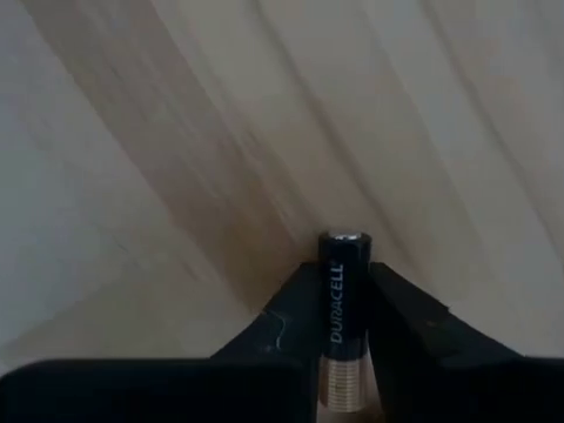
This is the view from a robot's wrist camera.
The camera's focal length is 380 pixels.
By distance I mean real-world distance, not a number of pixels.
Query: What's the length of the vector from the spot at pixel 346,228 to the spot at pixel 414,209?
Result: 0.7 in
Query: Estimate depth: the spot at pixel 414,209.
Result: 4.0 in
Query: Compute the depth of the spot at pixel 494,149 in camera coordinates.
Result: 3.8 in
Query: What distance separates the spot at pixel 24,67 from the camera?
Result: 3.8 in
